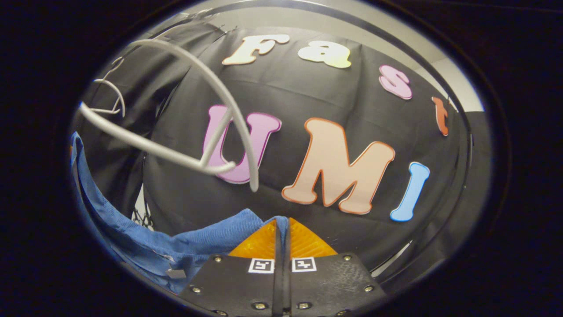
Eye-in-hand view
In this image, the depth of the surface at (327, 240) is roughly 42 cm.
In this image, the depth of the surface at (371, 193) is roughly 40 cm.
In this image, the depth of the surface at (365, 218) is roughly 40 cm.
In this image, the depth of the surface at (175, 200) is roughly 47 cm.
In this image, the depth of the surface at (384, 97) is roughly 40 cm.
In this image, the depth of the surface at (382, 192) is roughly 40 cm.
